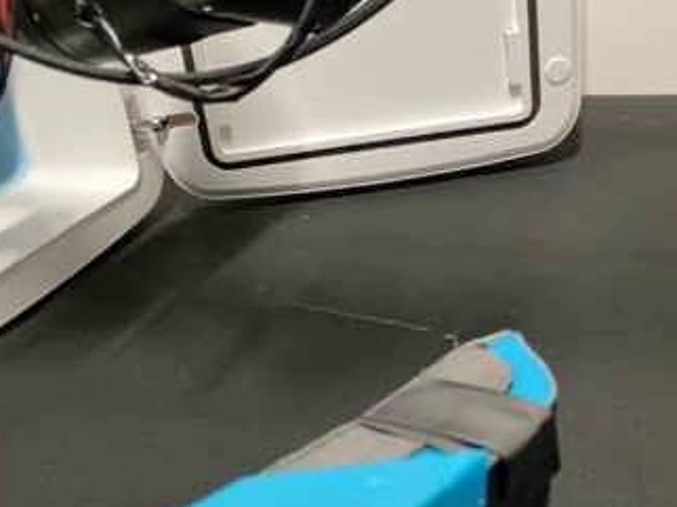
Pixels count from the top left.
* **range to the point at (11,299):** 499 mm.
* **shallower of the point at (640,38) and the point at (450,217):** The point at (450,217).
* **camera range to the point at (402,318):** 443 mm.
* **measured depth of the point at (95,501):** 351 mm.
* **the point at (358,356) distance from viewpoint:** 418 mm.
* **camera-to-point at (139,152) distance:** 600 mm.
* **dist the point at (640,38) to the point at (358,356):** 410 mm.
* **Euclidean the point at (402,318)–the point at (450,217):** 121 mm.
